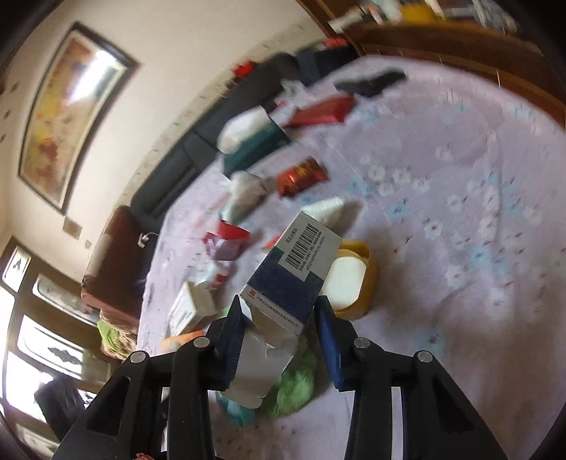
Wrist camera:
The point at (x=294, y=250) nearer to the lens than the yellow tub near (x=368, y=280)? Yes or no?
yes
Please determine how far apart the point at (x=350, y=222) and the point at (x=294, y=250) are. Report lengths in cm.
12.3 cm
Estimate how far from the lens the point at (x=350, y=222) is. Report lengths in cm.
22.2 cm
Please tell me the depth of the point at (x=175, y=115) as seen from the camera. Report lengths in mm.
1326 mm
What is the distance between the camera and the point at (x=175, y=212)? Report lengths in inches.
25.9 in
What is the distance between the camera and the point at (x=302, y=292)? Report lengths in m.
0.110 m
